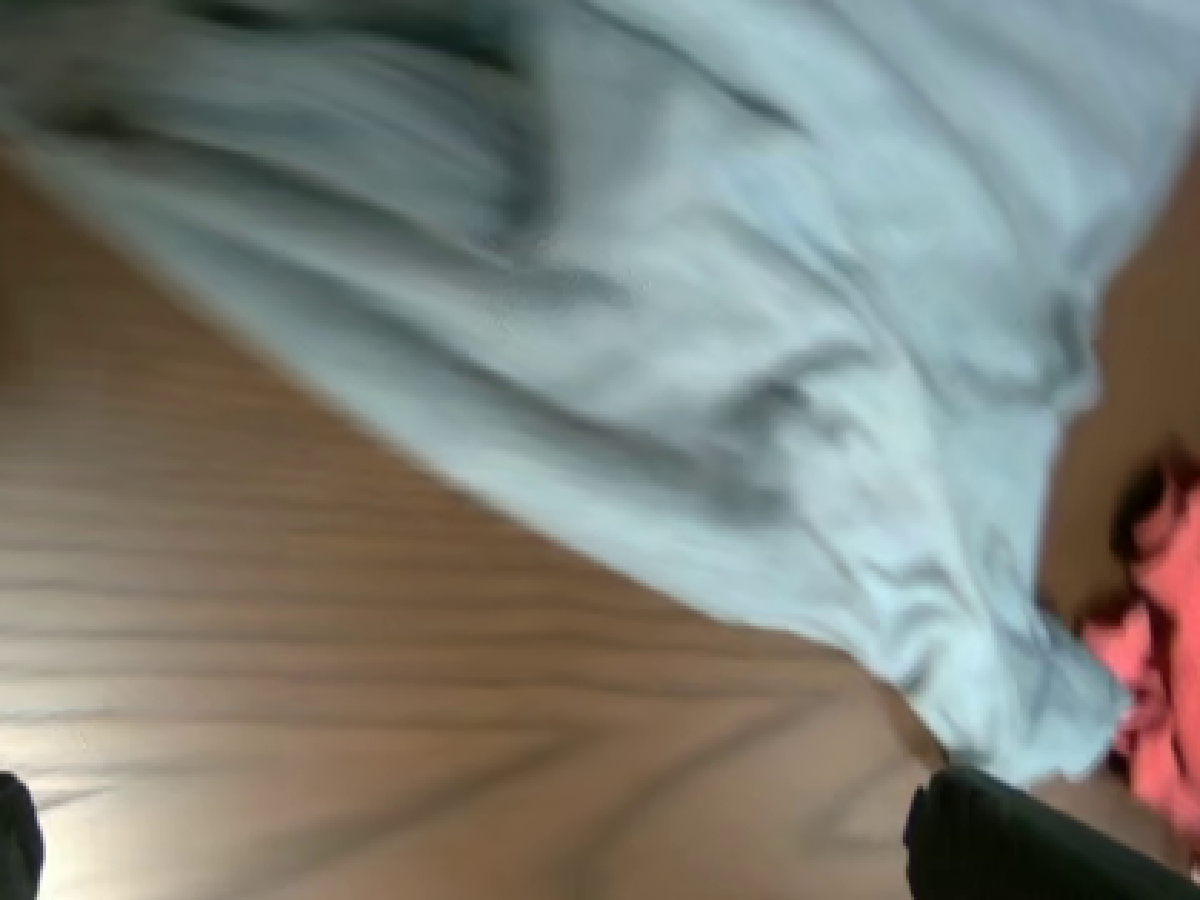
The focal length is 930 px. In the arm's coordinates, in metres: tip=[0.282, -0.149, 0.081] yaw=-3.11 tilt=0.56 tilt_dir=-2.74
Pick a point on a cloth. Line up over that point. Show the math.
Cloth: pixel (675, 235)
Spot straight below the gripper: (220, 558)
Error right in the image ≈ 0.103 m
Error up in the image ≈ 0.060 m
Image right, in the arm's axes = (cos(yaw), sin(yaw)) = (cos(-3.11), sin(-3.11)) = (-1.000, -0.032)
Image up, in the arm's axes = (-sin(yaw), cos(yaw)) = (0.032, -1.000)
Move = error right * image right + error up * image up = 0.103 * (-1.000, -0.032) + 0.060 * (0.032, -1.000) = (-0.101, -0.063) m
New position = tip + move = (0.282, -0.149) + (-0.101, -0.063) = (0.181, -0.212) m
Length of the move = sqrt((-0.101)^2 + (-0.063)^2) = 0.119 m
Lined up to begin with (within 0.02 m)? 0.119 >= 0.02, so no
